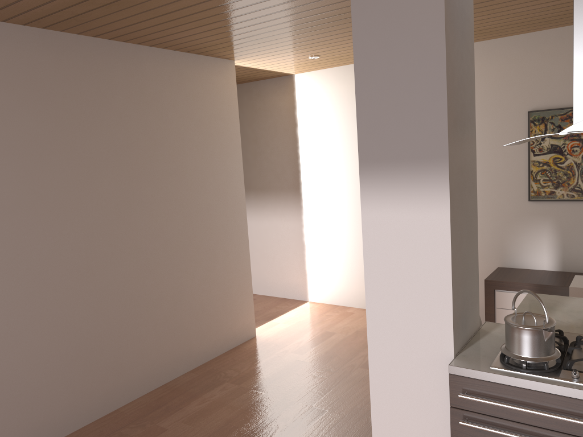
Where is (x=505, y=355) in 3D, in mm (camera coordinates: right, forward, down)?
(851, 2004, 546)

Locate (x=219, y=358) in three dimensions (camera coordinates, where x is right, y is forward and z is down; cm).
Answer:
(-65, 458, 127)

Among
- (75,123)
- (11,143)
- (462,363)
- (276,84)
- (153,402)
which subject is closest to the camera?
(462,363)

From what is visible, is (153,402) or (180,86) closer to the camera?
(153,402)

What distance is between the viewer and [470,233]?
2.28m

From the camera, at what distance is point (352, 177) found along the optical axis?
557 centimetres

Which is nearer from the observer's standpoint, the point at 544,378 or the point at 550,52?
the point at 544,378

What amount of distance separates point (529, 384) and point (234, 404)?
7.77ft

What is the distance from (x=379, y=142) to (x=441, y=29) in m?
0.50

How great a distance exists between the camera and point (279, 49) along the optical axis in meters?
4.39

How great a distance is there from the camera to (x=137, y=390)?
154 inches

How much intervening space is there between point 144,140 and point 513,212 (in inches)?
131

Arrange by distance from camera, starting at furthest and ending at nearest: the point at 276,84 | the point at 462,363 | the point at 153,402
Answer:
the point at 276,84 → the point at 153,402 → the point at 462,363

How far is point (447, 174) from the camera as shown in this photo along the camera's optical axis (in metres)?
2.02

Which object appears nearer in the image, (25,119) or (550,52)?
(25,119)

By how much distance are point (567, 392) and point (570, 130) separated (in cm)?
94

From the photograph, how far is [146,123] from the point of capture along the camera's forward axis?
12.9 feet

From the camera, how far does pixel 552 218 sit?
4487mm

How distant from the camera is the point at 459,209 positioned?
7.02 feet

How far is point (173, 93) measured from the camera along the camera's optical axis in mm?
4145

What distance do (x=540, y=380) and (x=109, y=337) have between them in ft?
9.56

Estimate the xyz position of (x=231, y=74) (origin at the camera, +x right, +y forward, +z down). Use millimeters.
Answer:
(-561, 4718, -1343)

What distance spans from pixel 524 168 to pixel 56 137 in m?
3.86
